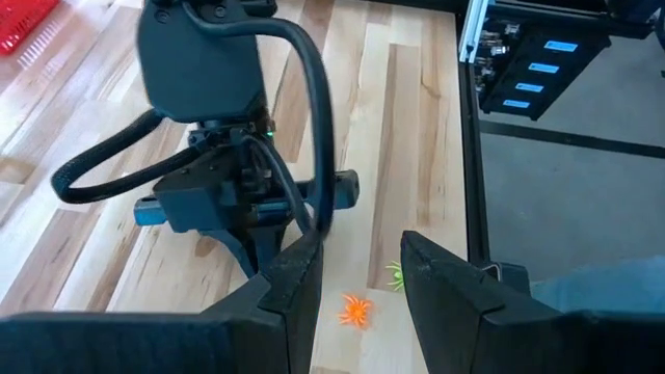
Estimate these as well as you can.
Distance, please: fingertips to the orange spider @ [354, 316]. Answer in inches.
8.1

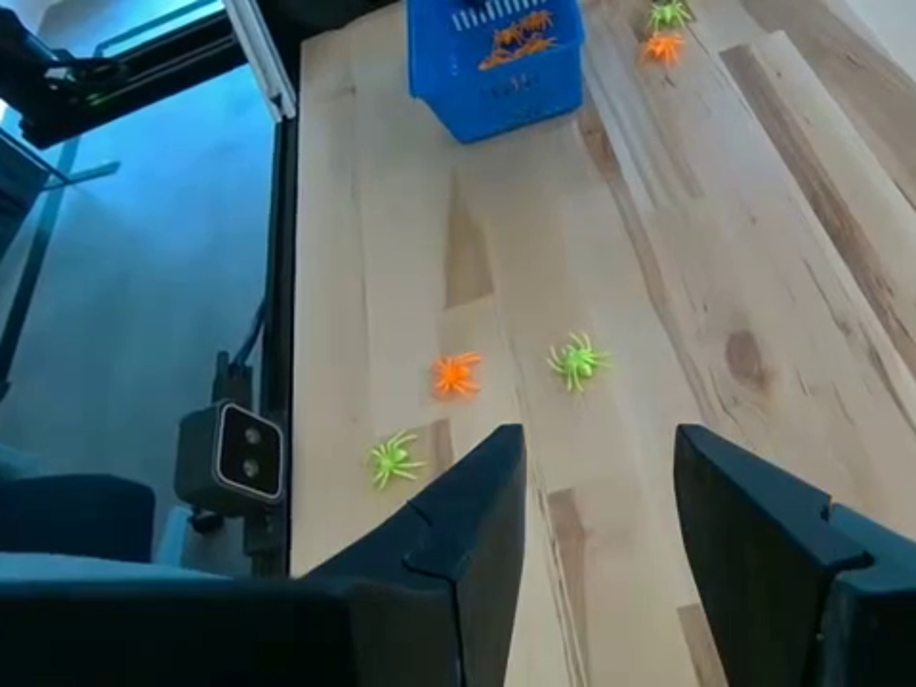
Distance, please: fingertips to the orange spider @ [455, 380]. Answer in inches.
9.5

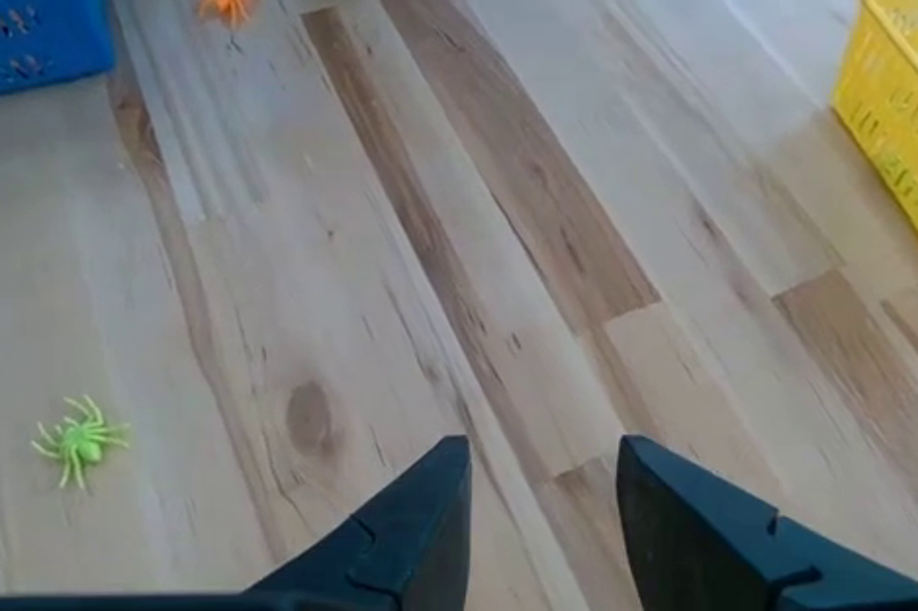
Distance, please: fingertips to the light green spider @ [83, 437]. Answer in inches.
8.2

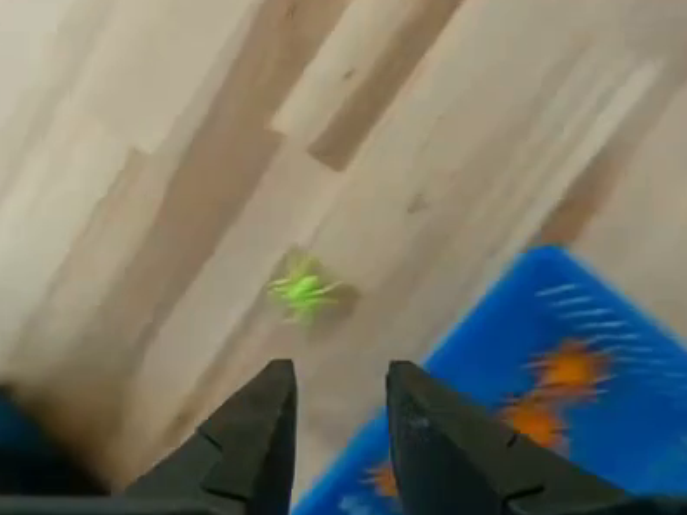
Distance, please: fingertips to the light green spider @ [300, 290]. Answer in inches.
6.7

